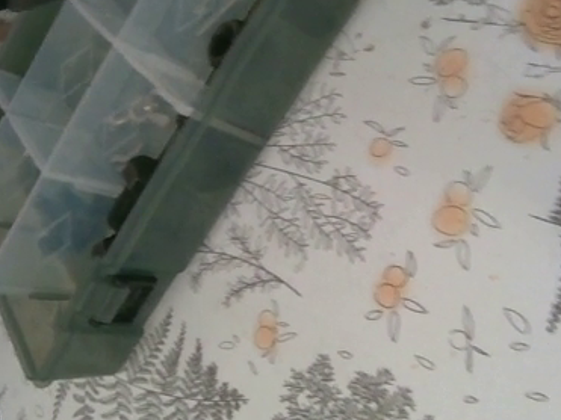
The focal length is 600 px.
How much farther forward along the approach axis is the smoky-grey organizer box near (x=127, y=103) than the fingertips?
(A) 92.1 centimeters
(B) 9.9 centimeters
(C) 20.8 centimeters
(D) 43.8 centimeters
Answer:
(C)
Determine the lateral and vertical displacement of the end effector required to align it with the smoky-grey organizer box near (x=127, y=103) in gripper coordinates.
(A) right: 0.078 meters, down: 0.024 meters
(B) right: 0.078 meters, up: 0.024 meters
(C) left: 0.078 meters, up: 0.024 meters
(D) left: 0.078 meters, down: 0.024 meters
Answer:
(D)
